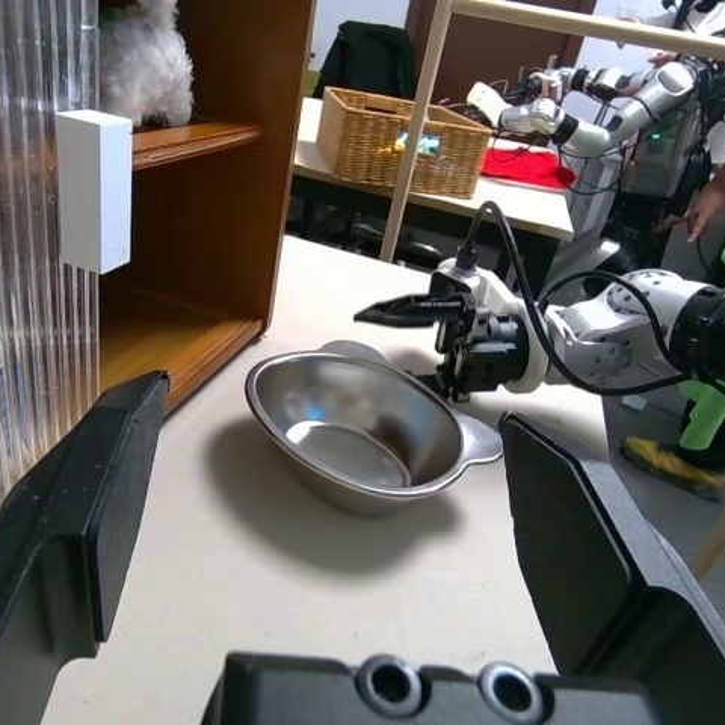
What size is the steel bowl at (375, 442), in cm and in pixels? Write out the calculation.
True size ≈ 13.4 cm
Endpoints: (257, 364), (445, 488)
Apparent size = sqrt((445 - 257)^2 + (488 - 364)^2) = 225 px
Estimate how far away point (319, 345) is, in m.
0.508
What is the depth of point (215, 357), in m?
0.425
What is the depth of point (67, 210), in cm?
20.6
